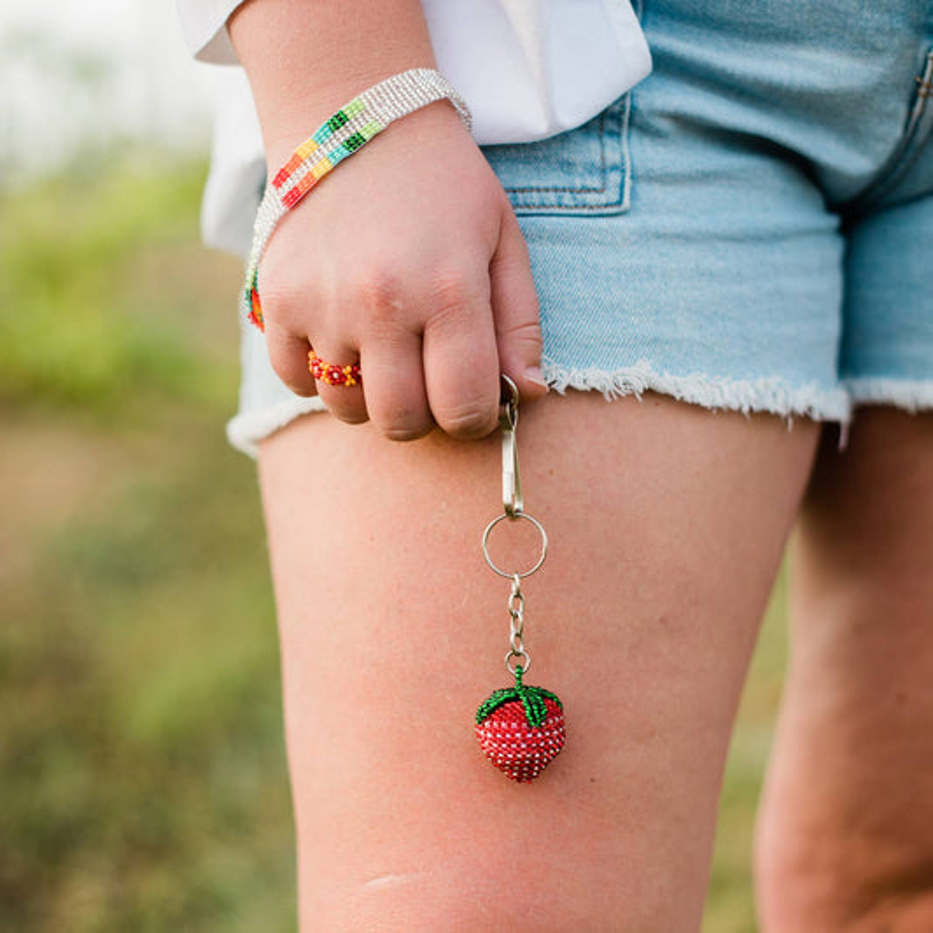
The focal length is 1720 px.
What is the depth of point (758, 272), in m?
0.60
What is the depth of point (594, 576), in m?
0.56
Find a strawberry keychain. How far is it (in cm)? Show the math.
Pixel: (519, 706)
Endpoints: (505, 377), (522, 779)
Size in the image = sqrt((522 - 505)^2 + (779 - 377)^2) = 402 px
Actual size ≈ 12.6 cm
Depth = focal length * actual size / size in the image = 1720 * 12.6 / 402 = 53.9 cm
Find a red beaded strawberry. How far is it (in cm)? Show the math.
Pixel: (520, 729)
Endpoints: (520, 667), (520, 781)
Size in the image = 781 - 667 = 114 px
Actual size ≈ 3.5 cm
Depth = focal length * actual size / size in the image = 1720 * 3.5 / 114 = 52.8 cm
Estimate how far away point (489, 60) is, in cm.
57.2
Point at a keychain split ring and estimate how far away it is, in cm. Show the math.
Pixel: (515, 519)
Endpoints: (491, 568), (540, 522)
Size in the image = sqrt((540 - 491)^2 + (568 - 522)^2) = 67 px
Actual size ≈ 2.1 cm
Depth = focal length * actual size / size in the image = 1720 * 2.1 / 67 = 53.9 cm
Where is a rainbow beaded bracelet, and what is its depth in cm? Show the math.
Pixel: (340, 149)
Endpoints: (242, 303), (424, 69)
Size in the image = sqrt((424 - 242)^2 + (303 - 69)^2) = 296 px
Actual size ≈ 9.2 cm
Depth = focal length * actual size / size in the image = 1720 * 9.2 / 296 = 53.5 cm
